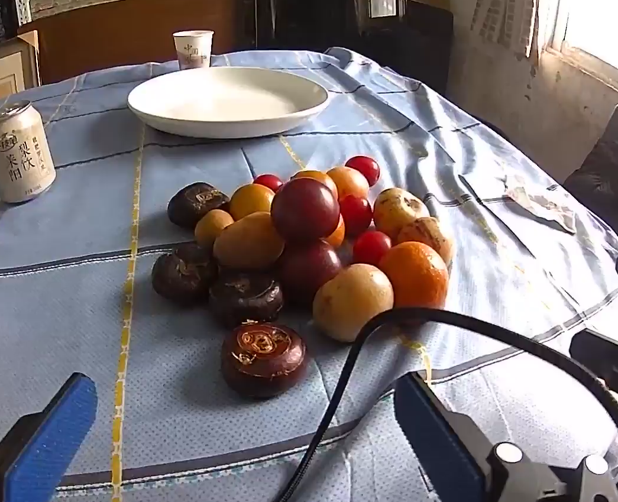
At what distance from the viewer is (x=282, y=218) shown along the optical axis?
0.20 metres

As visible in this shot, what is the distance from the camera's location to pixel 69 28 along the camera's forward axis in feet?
3.16

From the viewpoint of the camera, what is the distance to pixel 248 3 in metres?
1.18

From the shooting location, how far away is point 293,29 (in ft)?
4.09

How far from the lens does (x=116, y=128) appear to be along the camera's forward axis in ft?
1.28

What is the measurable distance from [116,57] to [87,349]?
1370 millimetres

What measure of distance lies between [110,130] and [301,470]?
1.404 feet

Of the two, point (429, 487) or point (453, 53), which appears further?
point (453, 53)

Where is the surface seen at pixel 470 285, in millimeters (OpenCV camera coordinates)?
(123, 24, 255)

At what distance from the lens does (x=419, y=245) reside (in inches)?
8.19

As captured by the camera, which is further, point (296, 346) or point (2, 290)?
point (2, 290)

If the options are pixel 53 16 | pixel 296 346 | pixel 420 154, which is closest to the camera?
pixel 296 346

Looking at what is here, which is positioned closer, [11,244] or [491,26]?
[11,244]

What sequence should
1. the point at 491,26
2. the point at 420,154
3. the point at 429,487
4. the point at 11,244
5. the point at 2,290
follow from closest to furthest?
the point at 429,487, the point at 2,290, the point at 11,244, the point at 420,154, the point at 491,26

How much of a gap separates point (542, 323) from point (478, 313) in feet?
0.20

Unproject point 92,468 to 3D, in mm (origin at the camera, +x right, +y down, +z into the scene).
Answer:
(-90, 94, 115)

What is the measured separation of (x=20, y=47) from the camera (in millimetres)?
871

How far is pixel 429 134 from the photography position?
437mm

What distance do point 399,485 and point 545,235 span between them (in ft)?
1.05

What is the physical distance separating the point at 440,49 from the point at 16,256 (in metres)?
1.83

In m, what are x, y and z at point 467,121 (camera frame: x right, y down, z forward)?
(0.260, -0.207, 0.520)

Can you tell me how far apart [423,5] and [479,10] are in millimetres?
280

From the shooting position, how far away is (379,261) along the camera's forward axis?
233 millimetres
